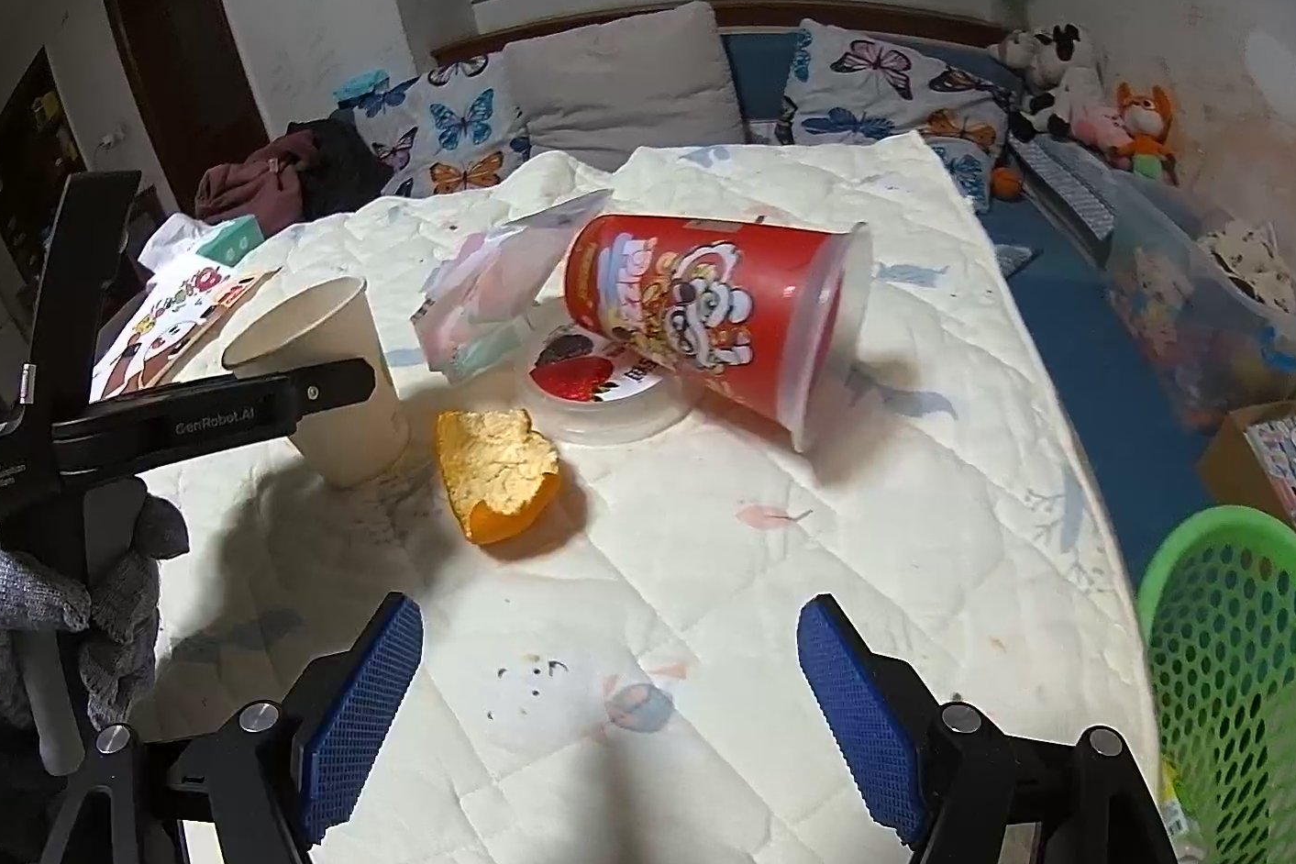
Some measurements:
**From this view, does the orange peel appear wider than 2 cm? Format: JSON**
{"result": true}

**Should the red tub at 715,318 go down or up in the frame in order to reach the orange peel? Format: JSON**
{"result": "down"}

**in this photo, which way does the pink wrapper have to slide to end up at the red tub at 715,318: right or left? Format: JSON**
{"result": "right"}

